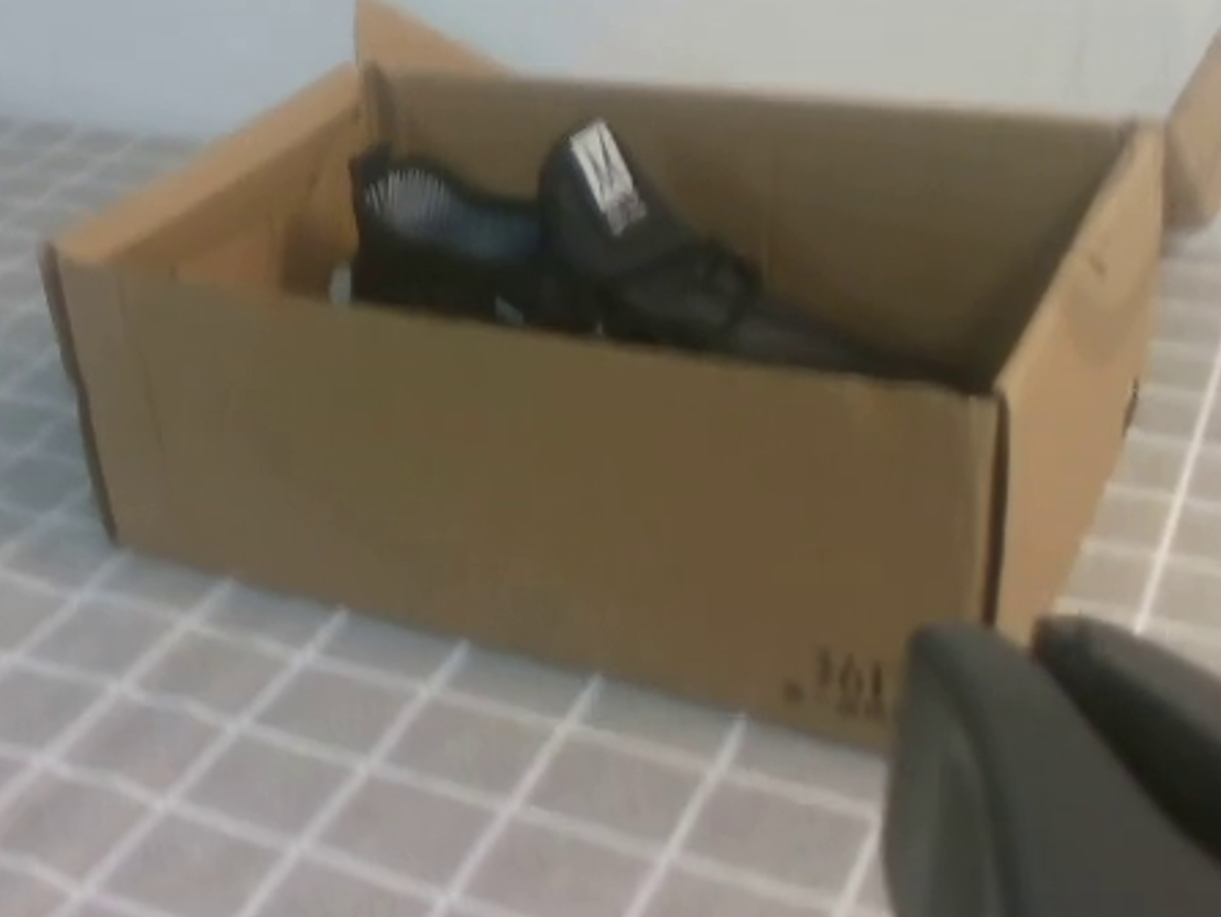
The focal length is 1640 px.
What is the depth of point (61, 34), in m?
1.045
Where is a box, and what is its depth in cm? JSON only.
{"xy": [702, 526], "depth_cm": 47.2}
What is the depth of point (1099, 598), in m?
0.538
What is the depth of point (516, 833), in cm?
47.1
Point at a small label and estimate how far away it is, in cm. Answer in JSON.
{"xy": [598, 149], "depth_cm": 61.1}
